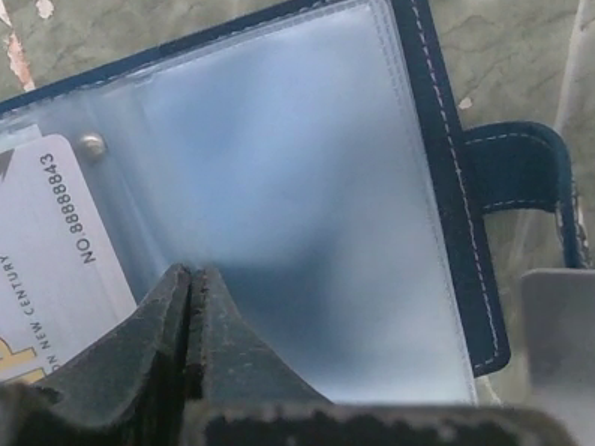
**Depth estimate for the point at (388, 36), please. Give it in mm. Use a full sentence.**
Looking through the camera, the point at (388, 36) is about 143 mm away.

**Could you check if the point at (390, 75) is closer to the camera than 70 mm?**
nope

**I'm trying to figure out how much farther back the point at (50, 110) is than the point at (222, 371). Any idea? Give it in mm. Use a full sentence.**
The additional distance from the camera to the point at (50, 110), beyond the point at (222, 371), is 49 mm.

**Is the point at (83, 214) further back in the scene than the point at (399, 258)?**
nope

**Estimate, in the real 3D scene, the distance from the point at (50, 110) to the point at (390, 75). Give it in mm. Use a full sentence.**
The distance of the point at (50, 110) from the point at (390, 75) is about 75 mm.

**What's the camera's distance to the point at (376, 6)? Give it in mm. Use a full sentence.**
From where the picture was taken, the point at (376, 6) is about 141 mm away.

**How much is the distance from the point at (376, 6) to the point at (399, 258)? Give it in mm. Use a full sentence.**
The distance separating the point at (376, 6) and the point at (399, 258) is roughly 58 mm.

